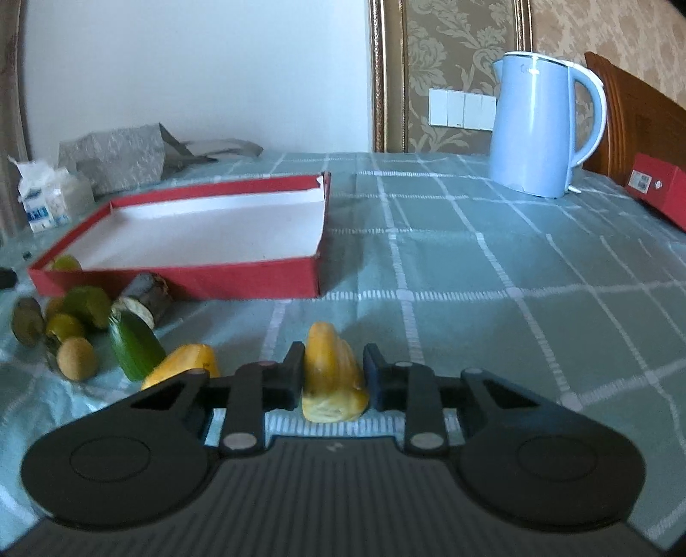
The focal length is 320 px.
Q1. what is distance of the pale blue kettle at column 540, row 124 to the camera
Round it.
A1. about 38 centimetres

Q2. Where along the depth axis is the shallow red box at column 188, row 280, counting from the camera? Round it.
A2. about 22 centimetres

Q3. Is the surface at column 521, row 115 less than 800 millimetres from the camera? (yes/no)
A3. yes

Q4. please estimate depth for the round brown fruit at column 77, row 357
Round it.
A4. about 15 centimetres

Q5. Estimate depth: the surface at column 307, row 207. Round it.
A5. about 37 centimetres

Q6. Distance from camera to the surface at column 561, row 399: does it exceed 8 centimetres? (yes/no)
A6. yes

